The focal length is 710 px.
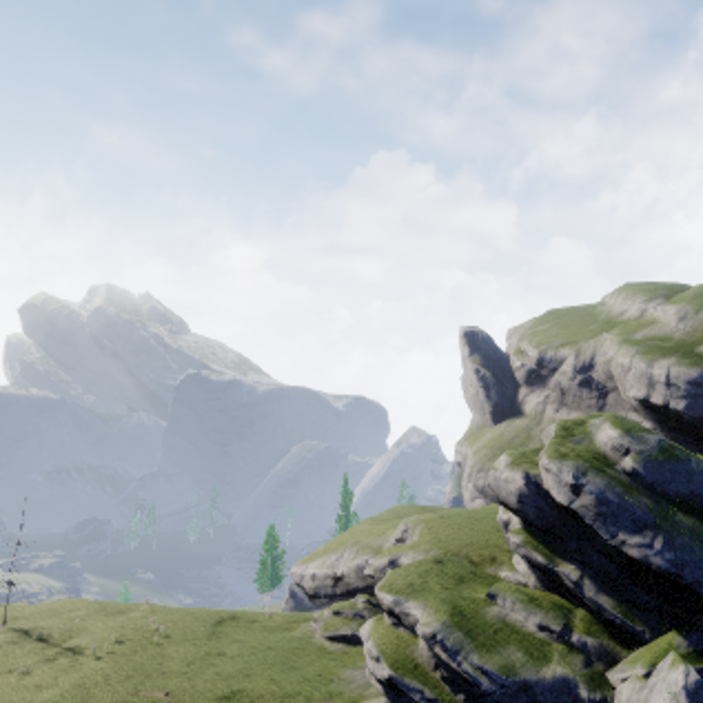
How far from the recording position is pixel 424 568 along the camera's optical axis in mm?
40976

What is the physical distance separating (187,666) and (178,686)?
2695 mm

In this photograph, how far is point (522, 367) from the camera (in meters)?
72.3

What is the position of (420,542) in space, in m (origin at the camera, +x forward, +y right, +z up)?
(49.10, 5.14, -13.63)

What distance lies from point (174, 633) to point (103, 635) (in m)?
4.36

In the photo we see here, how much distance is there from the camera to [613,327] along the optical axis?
68.8m

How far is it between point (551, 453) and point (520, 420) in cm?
3398

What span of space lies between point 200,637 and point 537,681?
23.6 metres

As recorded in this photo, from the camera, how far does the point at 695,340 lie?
59003 mm

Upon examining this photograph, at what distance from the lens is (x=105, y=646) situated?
145ft

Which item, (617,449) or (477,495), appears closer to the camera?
(617,449)

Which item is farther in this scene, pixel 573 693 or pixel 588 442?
pixel 588 442

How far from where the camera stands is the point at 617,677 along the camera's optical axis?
100 ft

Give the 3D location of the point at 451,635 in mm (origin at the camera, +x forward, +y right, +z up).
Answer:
(34886, 5239, -14503)

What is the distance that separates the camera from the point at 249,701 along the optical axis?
3728cm

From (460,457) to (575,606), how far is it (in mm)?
40896

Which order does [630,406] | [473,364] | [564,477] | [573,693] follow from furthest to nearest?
1. [473,364]
2. [630,406]
3. [564,477]
4. [573,693]

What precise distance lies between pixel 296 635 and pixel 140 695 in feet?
39.9

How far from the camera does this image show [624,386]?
195ft

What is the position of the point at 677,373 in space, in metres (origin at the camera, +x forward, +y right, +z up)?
(54.20, 26.47, -1.98)

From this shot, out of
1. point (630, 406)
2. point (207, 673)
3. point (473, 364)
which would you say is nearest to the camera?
point (207, 673)

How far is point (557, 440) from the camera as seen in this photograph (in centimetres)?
3831

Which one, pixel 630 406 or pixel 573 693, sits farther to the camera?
pixel 630 406
